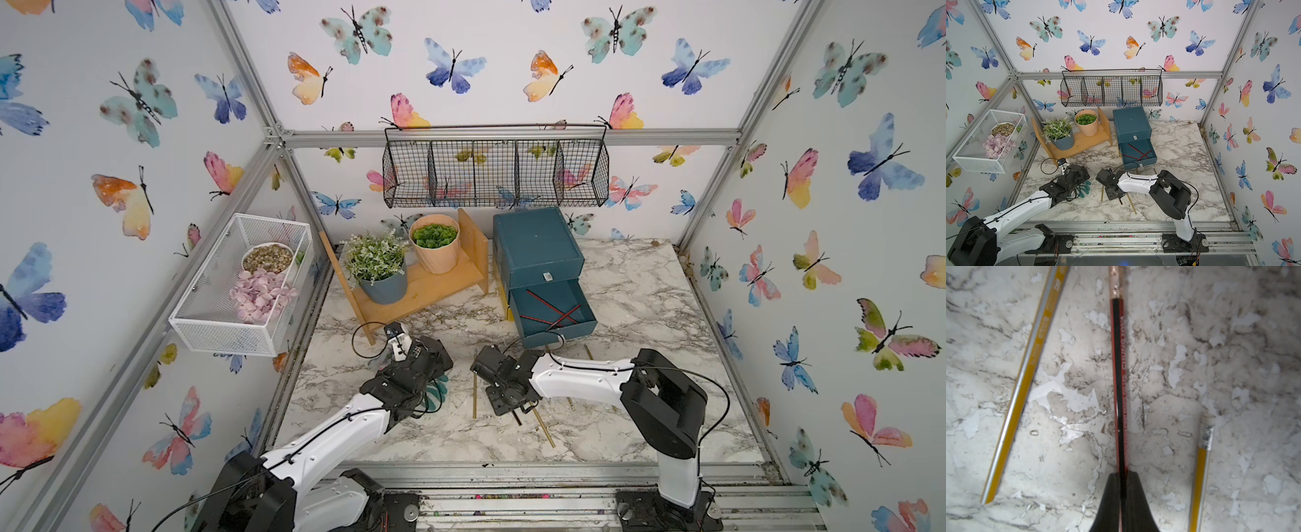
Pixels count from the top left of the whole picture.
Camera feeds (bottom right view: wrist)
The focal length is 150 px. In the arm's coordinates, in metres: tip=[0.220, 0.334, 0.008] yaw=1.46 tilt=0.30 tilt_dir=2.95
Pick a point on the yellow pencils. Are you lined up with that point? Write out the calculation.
Yellow pencils: pixel (1019, 404)
Spot straight below the gripper: (1120, 478)
Offset right in the image: about -0.061 m
Offset up in the image: about 0.047 m
Image right, in the arm's axes = (cos(yaw), sin(yaw)) = (cos(1.46), sin(1.46)) = (0.111, 0.994)
Image up, in the arm's axes = (-sin(yaw), cos(yaw)) = (-0.994, 0.111)
Move = offset right * image right + offset up * image up = -0.061 * (0.111, 0.994) + 0.047 * (-0.994, 0.111) = (-0.053, -0.055) m
Goal = tip + move = (0.220, 0.334) + (-0.053, -0.055) = (0.167, 0.279) m
Distance to move = sqrt((-0.053)^2 + (-0.055)^2) = 0.076 m
Lined up (within 0.02 m)? 0.076 >= 0.02, so no
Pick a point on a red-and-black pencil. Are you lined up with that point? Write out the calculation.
Red-and-black pencil: pixel (1118, 381)
Spot straight below the gripper: (1120, 478)
Offset right in the image: about -0.002 m
Offset up in the image: about 0.060 m
Image right, in the arm's axes = (cos(yaw), sin(yaw)) = (cos(1.46), sin(1.46)) = (0.111, 0.994)
Image up, in the arm's axes = (-sin(yaw), cos(yaw)) = (-0.994, 0.111)
Move = offset right * image right + offset up * image up = -0.002 * (0.111, 0.994) + 0.060 * (-0.994, 0.111) = (-0.060, 0.005) m
Goal = tip + move = (0.220, 0.334) + (-0.060, 0.005) = (0.160, 0.339) m
Distance to move = sqrt((-0.060)^2 + 0.005^2) = 0.060 m
Lined up (within 0.02 m)? 0.060 >= 0.02, so no
